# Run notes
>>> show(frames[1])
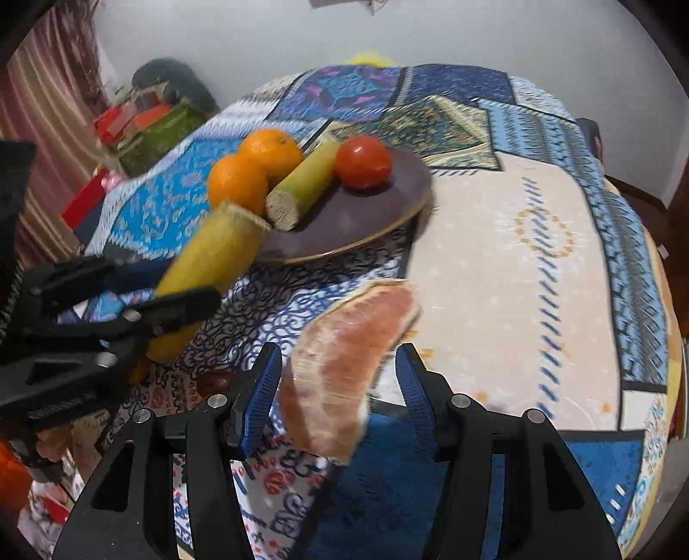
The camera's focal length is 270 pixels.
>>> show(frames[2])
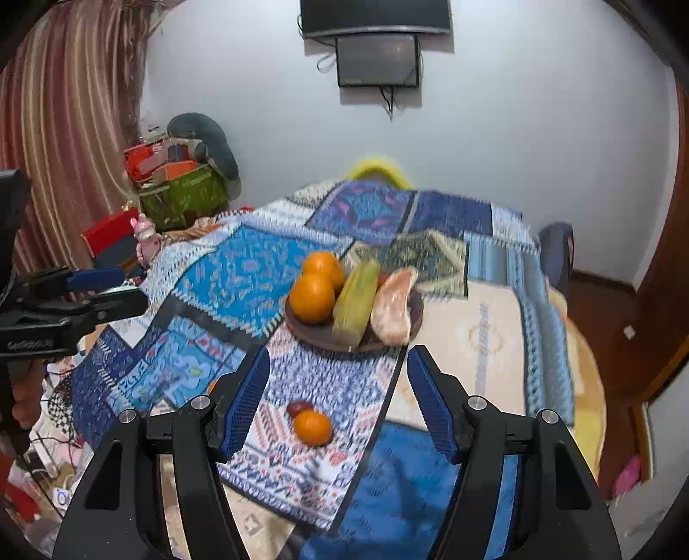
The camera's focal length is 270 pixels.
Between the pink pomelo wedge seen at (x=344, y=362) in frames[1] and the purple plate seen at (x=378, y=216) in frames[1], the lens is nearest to the pink pomelo wedge.
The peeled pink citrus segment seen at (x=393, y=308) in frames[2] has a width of four centimetres.
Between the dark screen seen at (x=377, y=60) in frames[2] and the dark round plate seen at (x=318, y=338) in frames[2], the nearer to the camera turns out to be the dark round plate.
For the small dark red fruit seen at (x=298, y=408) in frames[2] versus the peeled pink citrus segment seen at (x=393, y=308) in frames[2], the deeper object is the peeled pink citrus segment.
